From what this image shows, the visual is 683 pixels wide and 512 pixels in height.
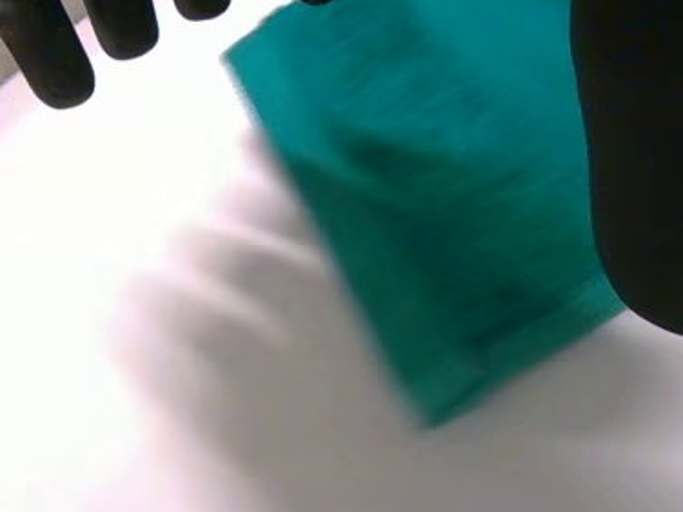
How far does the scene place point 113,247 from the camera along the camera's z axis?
27.7 cm

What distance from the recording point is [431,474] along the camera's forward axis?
167mm

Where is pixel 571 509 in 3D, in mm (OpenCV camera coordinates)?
(48, 53, 153)

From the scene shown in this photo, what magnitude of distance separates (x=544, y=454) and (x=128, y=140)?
0.258 meters

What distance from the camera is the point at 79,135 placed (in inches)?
15.39

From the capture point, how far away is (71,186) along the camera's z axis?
343mm

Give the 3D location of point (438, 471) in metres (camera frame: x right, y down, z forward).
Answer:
(0.022, 0.049, 0.167)

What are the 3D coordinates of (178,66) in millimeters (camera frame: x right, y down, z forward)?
(-90, -105, 387)

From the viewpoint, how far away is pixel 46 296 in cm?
27.5

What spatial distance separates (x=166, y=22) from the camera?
0.471m

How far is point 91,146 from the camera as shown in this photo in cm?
36.8

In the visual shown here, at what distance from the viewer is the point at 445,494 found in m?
0.163

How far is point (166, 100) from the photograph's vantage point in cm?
35.9
